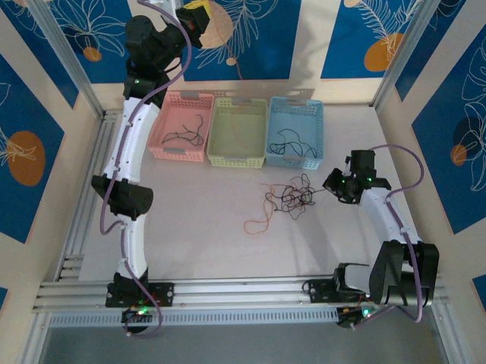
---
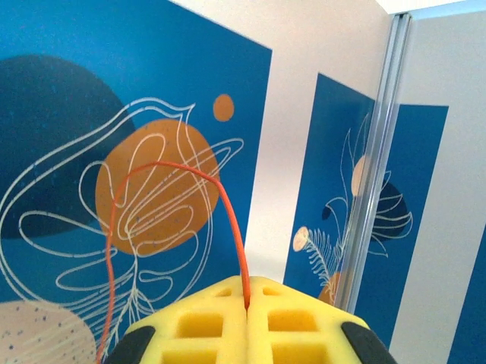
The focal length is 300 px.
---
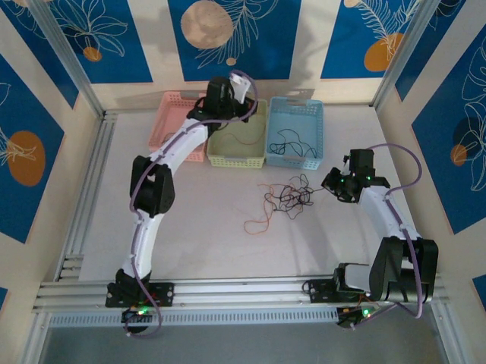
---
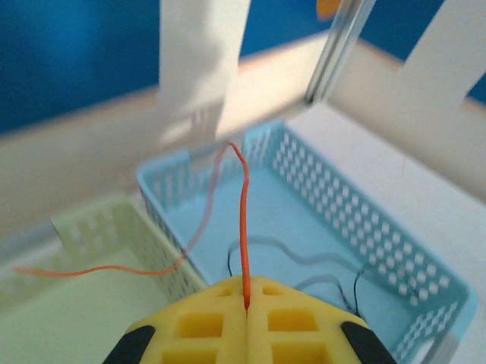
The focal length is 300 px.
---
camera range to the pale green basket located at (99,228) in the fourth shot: 10.7 inches
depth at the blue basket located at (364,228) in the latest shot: 14.1 inches
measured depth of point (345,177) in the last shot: 14.0 inches
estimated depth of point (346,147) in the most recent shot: 21.2 inches
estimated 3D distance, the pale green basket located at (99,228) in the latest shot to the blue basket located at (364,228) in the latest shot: 11.5 inches
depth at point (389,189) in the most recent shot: 19.2 inches
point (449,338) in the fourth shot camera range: 9.7 inches
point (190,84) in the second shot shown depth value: 13.7 inches
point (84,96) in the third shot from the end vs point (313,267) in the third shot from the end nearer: point (84,96) in the third shot from the end
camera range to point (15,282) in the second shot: 10.3 inches
